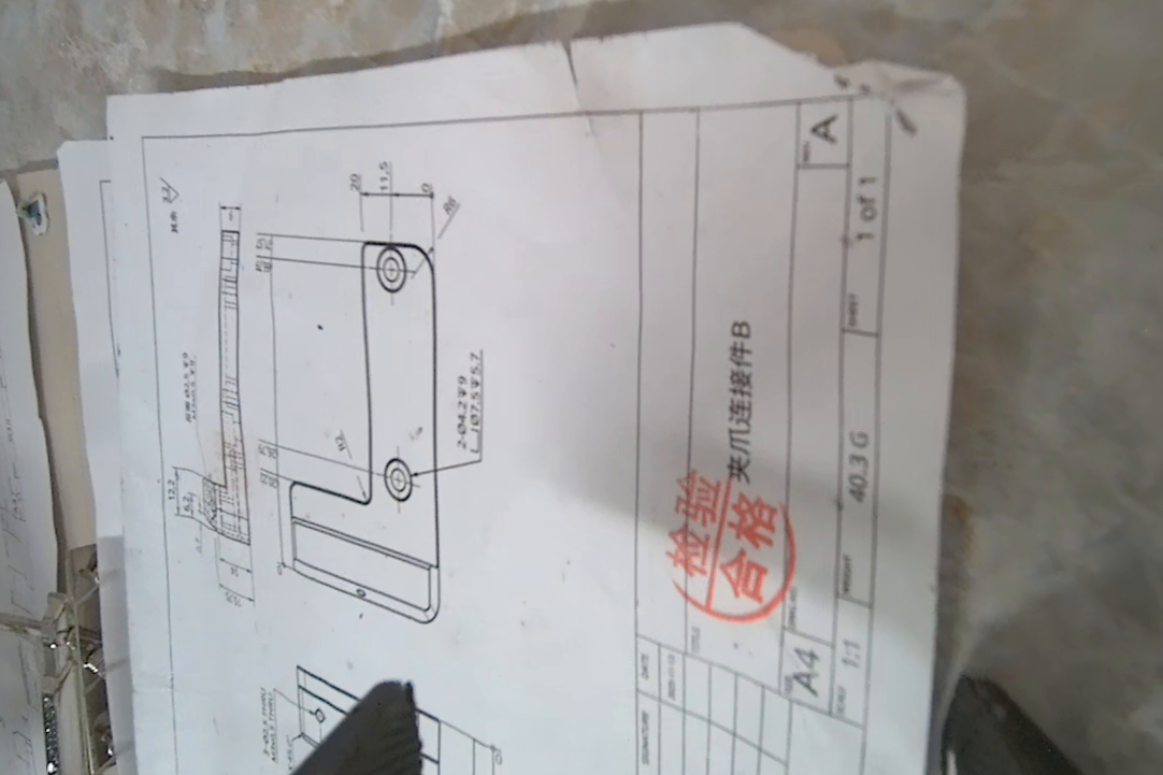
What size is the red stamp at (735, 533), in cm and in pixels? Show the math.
Physical size ≈ 2.1 cm
Edges: (721, 619), (743, 485)
Apparent size = √((743 - 721)² + (619 - 485)²) = 136 px
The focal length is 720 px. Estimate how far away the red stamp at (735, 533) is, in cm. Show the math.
Depth = focal length · physical size / apparent size = 720 · 2.1 / 136 = 11.1 cm
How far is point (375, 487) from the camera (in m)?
0.16
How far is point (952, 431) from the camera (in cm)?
9.6
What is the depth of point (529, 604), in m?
0.14
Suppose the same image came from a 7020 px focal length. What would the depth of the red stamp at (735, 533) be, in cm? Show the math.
Depth = focal length · physical size / apparent size = 7020 · 2.1 / 136 = 108.4 cm
